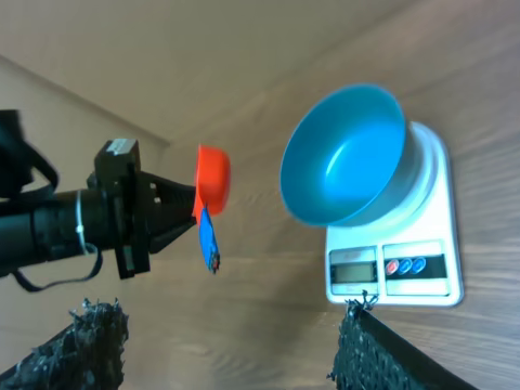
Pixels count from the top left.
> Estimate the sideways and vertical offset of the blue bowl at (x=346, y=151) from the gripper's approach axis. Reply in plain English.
Go 13.8 centimeters right and 6.7 centimeters down.
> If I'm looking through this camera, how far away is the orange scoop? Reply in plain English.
The orange scoop sits about 29.4 centimeters away.
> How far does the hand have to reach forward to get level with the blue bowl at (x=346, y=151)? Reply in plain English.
36.3 centimeters forward.
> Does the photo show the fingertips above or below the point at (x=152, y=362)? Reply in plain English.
In the photo, the fingertips are above the point at (x=152, y=362).
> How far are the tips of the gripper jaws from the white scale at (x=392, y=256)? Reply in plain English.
The white scale is 33.4 centimeters away.
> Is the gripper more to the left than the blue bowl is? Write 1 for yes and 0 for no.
1
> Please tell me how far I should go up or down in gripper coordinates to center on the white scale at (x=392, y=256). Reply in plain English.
Move 14.9 centimeters down.
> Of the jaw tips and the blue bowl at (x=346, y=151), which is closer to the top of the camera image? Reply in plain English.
The blue bowl at (x=346, y=151) is closer to the top edge than the jaw tips.
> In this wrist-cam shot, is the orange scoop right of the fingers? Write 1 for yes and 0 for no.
0
